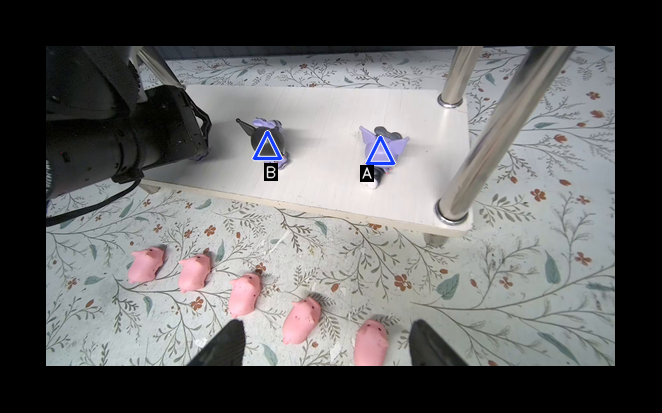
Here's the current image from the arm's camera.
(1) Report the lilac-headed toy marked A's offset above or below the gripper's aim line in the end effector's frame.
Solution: Up 32 millimeters
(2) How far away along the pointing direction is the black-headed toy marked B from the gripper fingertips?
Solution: 183 millimeters
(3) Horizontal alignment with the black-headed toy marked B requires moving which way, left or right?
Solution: Left
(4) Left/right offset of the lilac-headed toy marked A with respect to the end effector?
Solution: Right 57 millimeters
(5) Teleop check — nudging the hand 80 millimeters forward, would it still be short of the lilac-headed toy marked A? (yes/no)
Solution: Yes
